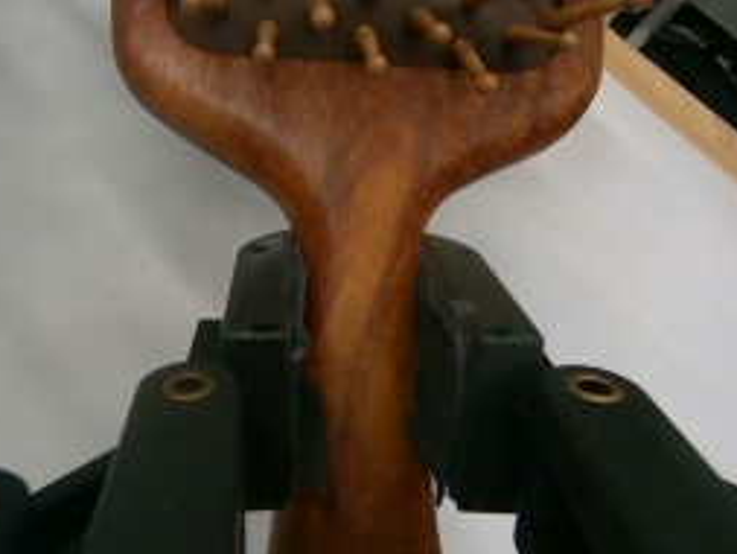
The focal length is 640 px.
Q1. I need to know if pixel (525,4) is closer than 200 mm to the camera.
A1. yes

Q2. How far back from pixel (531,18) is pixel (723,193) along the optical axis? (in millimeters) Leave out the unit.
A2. 287

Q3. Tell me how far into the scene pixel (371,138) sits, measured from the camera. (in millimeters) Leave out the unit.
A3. 87

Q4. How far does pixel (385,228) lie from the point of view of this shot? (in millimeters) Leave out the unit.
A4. 89

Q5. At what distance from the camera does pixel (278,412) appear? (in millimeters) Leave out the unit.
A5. 71

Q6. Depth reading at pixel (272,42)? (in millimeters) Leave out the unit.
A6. 83

